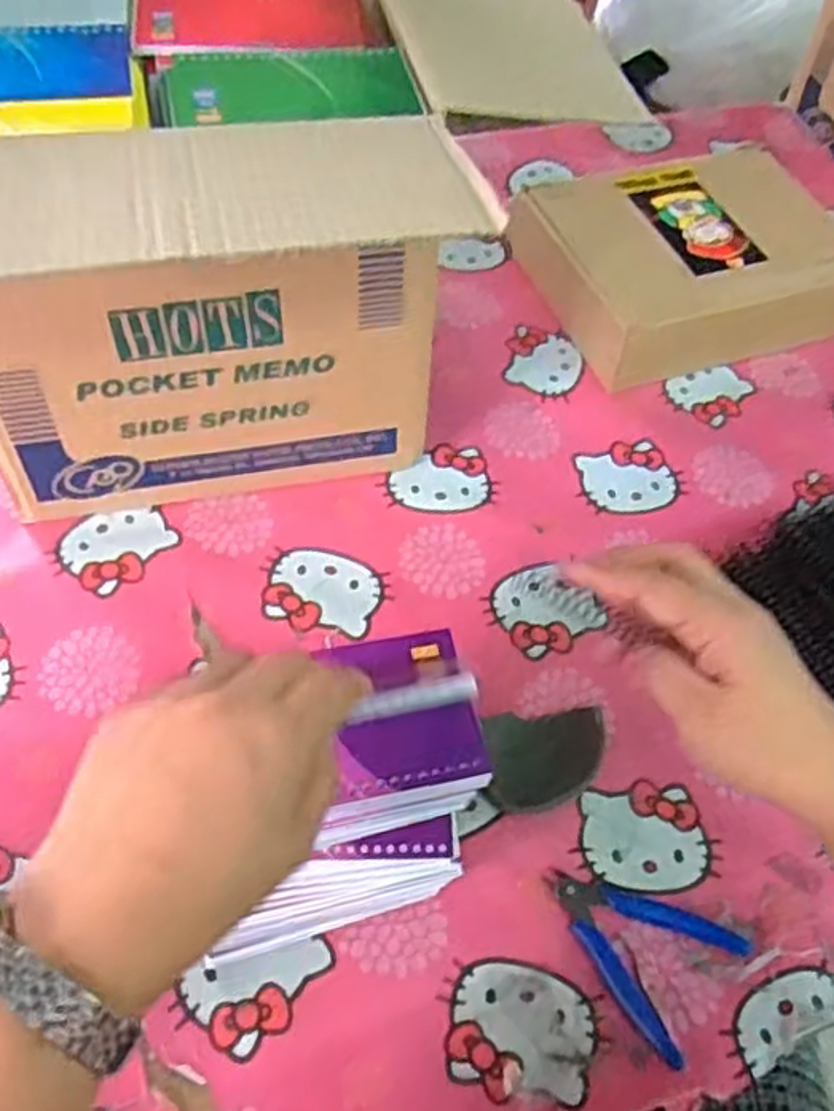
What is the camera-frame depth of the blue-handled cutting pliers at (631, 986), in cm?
56.0
